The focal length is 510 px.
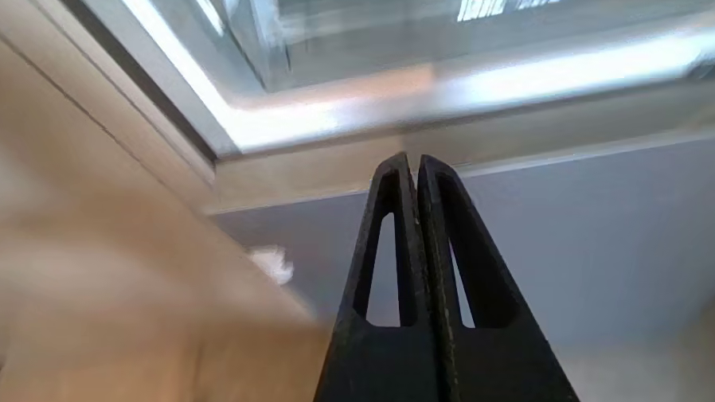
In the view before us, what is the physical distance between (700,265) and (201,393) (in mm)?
1125

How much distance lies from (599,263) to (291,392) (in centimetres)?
82.8

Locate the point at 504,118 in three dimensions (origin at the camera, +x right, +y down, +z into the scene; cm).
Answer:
(14.2, -8.1, 49.5)

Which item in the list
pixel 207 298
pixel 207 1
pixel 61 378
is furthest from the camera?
pixel 61 378

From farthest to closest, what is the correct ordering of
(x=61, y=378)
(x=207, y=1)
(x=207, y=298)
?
(x=61, y=378), (x=207, y=298), (x=207, y=1)

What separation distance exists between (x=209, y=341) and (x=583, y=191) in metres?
1.067

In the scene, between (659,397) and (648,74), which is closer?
(648,74)

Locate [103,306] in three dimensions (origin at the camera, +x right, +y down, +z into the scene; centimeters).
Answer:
(-51.4, 21.1, 106.4)

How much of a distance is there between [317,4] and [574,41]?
0.236 m

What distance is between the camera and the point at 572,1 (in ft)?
1.507

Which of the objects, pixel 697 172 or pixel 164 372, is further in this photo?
pixel 164 372

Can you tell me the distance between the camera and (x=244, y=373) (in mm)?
1300

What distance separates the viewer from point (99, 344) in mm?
1332

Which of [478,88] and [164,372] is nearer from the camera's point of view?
[478,88]

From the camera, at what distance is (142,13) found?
0.405 metres

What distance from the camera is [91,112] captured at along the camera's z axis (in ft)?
1.752

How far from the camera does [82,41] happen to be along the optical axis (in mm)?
454

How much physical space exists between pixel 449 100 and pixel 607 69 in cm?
14.6

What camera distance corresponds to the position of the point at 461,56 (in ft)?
1.568

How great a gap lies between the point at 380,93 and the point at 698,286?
0.636 metres

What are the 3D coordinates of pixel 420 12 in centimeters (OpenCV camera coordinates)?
(6.0, -18.0, 48.5)

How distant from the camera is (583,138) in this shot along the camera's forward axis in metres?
0.467

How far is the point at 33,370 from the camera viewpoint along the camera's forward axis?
1466mm
